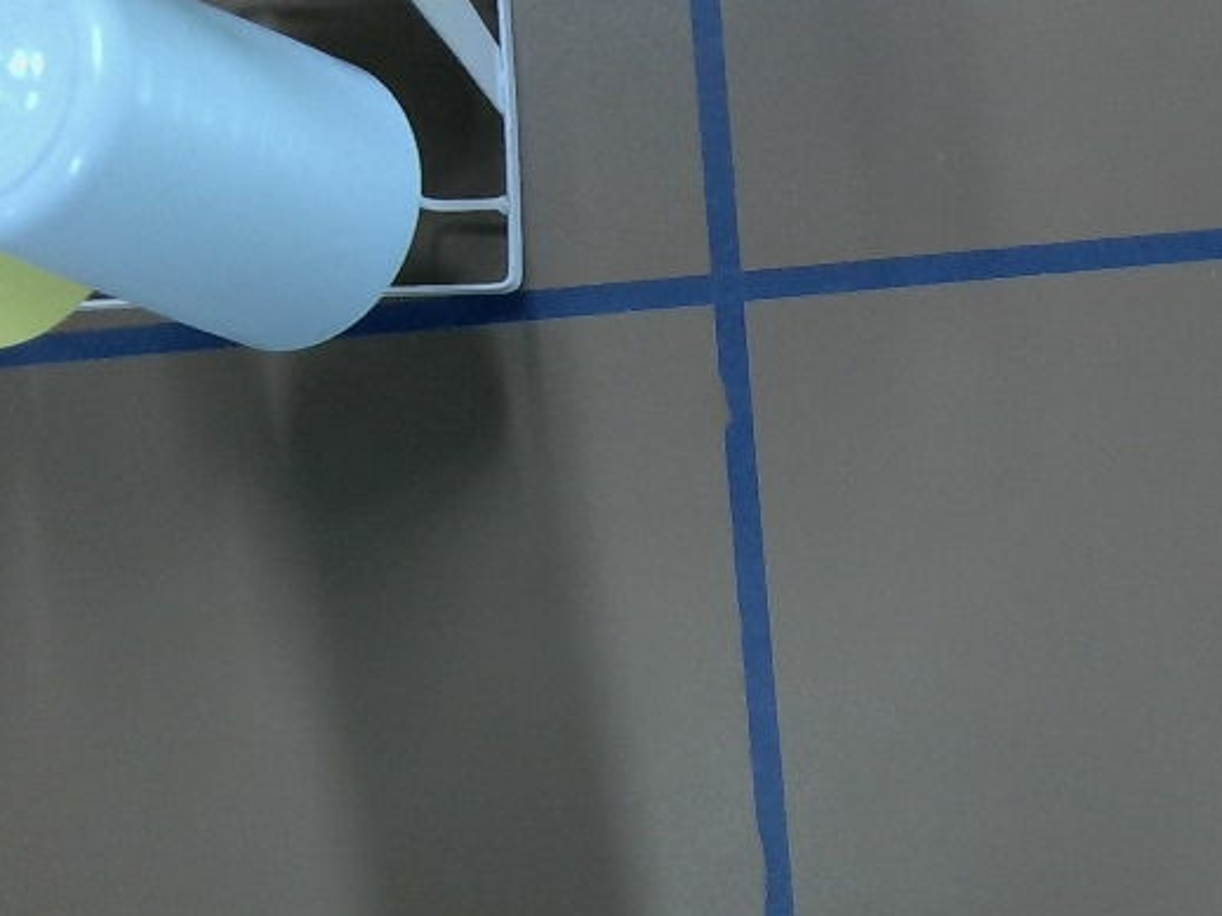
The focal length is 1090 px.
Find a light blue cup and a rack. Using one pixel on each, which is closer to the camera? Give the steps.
Light blue cup: at (189, 147), depth ≈ 20.6 cm
Rack: at (500, 100), depth ≈ 34.1 cm
Compare the depths: 20.6 < 34.1
Closer: light blue cup
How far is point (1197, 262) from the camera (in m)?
0.351
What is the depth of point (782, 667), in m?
0.356
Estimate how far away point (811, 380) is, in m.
0.354
